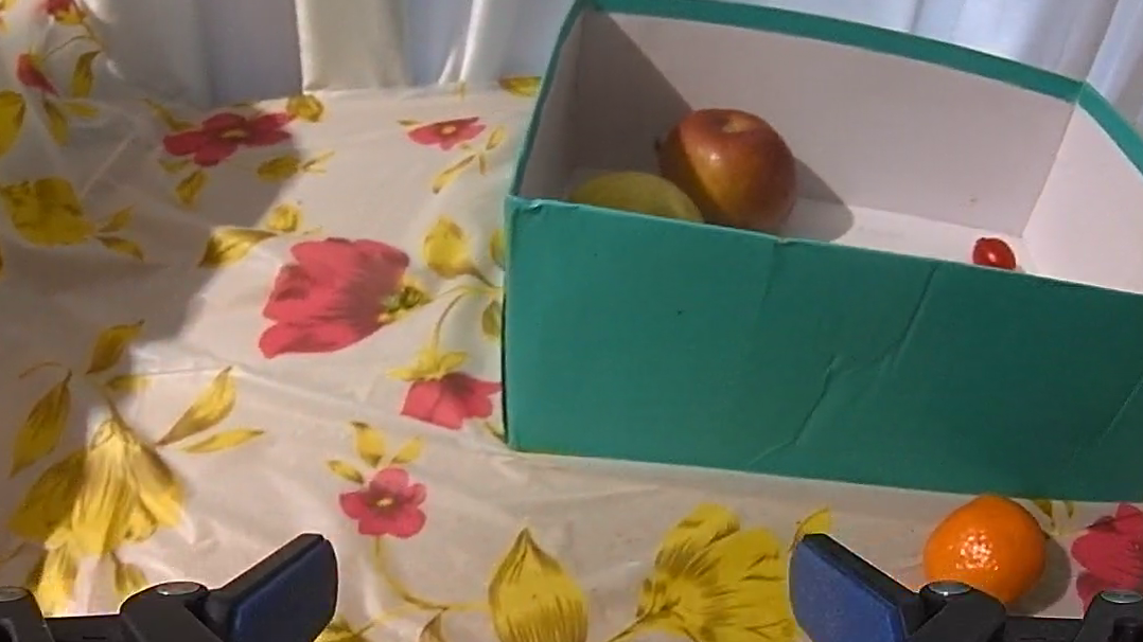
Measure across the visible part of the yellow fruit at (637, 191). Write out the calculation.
True size ≈ 4.7 cm
Edge pixels: (583, 183), (692, 201)
Size in the image = sqrt((692 - 583)^2 + (201 - 183)^2) = 110 px
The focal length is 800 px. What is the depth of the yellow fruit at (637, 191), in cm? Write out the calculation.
Depth = focal length * true size / size in the image = 800 * 4.7 / 110 = 34.2 cm
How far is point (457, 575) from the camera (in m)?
0.255
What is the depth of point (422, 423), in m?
0.301
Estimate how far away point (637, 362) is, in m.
0.253
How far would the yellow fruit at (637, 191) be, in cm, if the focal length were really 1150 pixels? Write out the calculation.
Depth = focal length * true size / size in the image = 1150 * 4.7 / 110 = 49.1 cm
